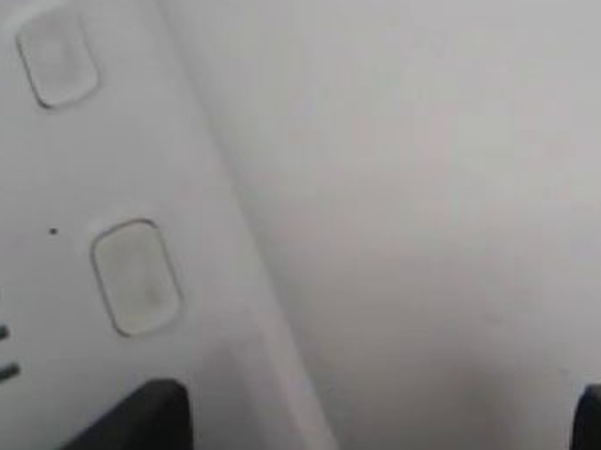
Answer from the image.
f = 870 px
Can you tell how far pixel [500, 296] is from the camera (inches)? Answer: 5.9 in
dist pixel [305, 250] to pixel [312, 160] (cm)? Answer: 1.7 cm
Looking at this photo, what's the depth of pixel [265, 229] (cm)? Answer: 16.0 cm
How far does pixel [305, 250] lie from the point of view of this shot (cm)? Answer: 15.7 cm
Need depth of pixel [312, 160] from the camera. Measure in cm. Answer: 16.2 cm
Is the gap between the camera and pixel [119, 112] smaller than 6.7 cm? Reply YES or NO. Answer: NO
